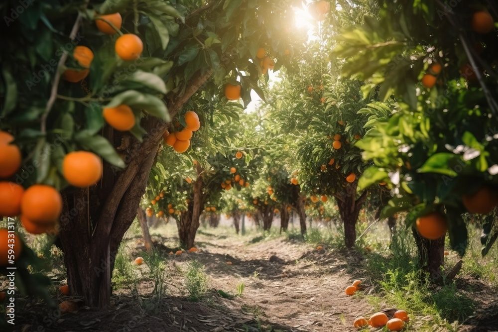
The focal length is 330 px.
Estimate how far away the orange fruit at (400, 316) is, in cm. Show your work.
Edges: (394, 313), (409, 318)
Physical span ≈ 16.6 cm
Span in the image = √((409 − 394)² + (318 − 313)²) = 16 px
Distance = focal length × physical span ÷ span in the image = 330 × 16.6 ÷ 16 = 342.4 cm
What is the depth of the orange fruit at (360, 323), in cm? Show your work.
Edges: (353, 323), (367, 323)
Physical span ≈ 15.1 cm
Span in the image = 367 − 353 = 14 px
Distance = focal length × physical span ÷ span in the image = 330 × 15.1 ÷ 14 = 355.9 cm
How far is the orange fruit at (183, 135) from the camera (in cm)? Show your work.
Edges: (174, 134), (192, 134)
Physical span ≈ 14.3 cm
Span in the image = 192 − 174 = 18 px
Distance = focal length × physical span ÷ span in the image = 330 × 14.3 ÷ 18 = 262.2 cm
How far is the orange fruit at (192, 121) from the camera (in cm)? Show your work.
Edges: (192, 110), (192, 131)
Physical span ≈ 15.9 cm
Span in the image = 131 − 110 = 21 px
Distance = focal length × physical span ÷ span in the image = 330 × 15.9 ÷ 21 = 249.9 cm
